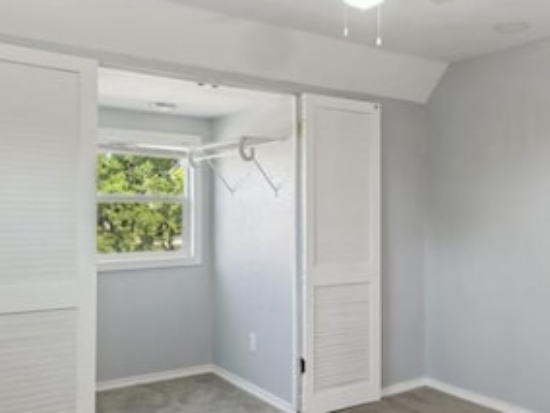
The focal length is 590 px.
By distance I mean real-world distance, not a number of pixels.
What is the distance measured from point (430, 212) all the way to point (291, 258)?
114 centimetres

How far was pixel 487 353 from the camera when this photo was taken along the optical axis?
3.77 m

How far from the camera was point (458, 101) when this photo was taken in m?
4.03

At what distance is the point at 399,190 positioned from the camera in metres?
4.23

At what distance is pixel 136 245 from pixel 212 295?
0.74 meters

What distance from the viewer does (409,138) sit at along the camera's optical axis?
4262 mm

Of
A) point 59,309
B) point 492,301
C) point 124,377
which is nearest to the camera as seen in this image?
point 59,309

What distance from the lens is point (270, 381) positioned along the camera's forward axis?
163 inches

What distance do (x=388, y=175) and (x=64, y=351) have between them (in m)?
2.33

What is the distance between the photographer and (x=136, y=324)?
481cm

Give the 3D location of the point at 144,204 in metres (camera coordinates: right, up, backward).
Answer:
(-1.03, 0.02, -5.07)

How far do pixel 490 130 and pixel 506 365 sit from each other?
154 centimetres

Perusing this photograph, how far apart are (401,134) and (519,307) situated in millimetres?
1485

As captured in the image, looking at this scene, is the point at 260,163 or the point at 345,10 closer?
the point at 345,10

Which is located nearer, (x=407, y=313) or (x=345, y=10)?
(x=345, y=10)

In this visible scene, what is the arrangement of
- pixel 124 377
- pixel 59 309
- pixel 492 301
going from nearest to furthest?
pixel 59 309 < pixel 492 301 < pixel 124 377

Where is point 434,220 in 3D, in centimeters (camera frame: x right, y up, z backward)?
(119, -10, -423)

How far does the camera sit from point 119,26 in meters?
3.14

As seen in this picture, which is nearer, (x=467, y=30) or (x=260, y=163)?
(x=467, y=30)

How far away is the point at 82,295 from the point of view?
3.08 meters

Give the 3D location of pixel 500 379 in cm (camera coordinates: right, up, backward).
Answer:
(147, -112, -366)

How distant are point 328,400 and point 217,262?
5.48 feet

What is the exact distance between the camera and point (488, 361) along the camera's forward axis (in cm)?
376
